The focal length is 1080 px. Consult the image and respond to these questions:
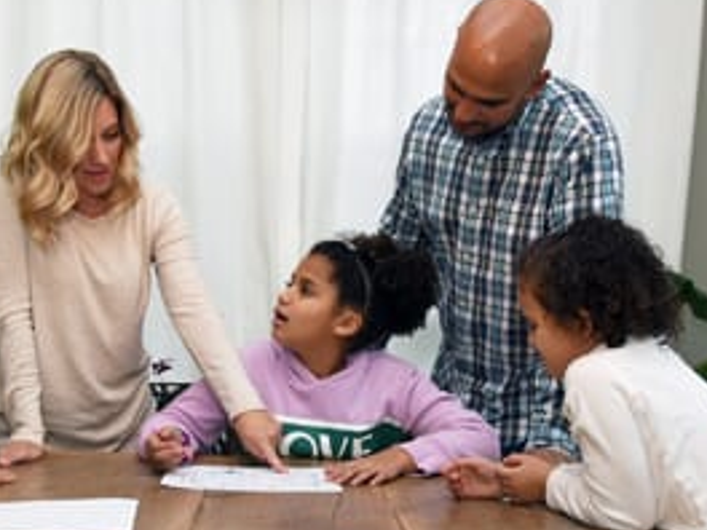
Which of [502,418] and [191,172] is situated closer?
[502,418]

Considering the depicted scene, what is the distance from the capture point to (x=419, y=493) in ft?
4.80

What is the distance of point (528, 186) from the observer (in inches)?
74.9

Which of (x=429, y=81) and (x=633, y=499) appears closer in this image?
(x=633, y=499)

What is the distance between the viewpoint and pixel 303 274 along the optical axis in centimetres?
190

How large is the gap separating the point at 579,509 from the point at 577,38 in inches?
76.5

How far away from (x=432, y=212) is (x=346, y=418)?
45cm

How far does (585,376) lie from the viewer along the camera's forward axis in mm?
1336

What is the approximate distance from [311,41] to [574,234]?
1.59 metres

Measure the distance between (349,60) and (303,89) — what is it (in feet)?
0.48

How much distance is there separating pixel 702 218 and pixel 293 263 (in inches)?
46.2

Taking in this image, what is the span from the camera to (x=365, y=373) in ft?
6.22

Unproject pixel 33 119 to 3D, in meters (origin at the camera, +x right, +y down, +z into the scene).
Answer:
(-0.51, -0.23, 1.73)

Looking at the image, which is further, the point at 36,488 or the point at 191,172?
the point at 191,172

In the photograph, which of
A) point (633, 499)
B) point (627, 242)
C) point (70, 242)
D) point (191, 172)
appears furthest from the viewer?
point (191, 172)

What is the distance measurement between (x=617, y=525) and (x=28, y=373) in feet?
3.25

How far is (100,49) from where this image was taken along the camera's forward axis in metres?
2.98

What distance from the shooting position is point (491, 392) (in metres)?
1.95

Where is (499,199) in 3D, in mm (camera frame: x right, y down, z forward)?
(255, -112, 1937)

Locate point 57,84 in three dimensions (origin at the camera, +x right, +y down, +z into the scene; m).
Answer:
(-0.47, -0.29, 1.74)

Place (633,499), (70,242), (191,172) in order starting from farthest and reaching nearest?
1. (191,172)
2. (70,242)
3. (633,499)

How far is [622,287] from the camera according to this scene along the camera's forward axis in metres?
1.46

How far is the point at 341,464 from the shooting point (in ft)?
5.49
